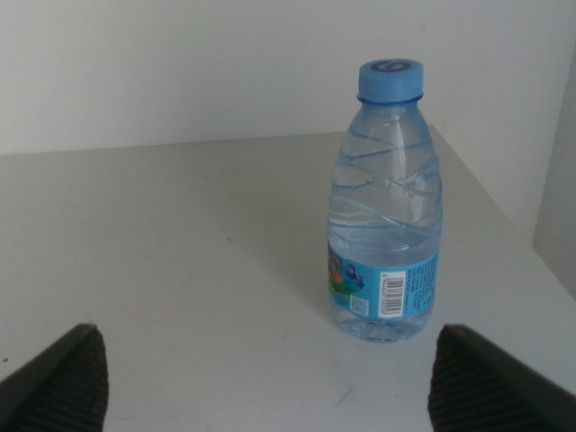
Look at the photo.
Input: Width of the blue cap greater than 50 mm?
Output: nope
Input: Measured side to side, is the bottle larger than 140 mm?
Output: nope
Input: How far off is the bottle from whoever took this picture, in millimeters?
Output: 299
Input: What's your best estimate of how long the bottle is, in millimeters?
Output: 169
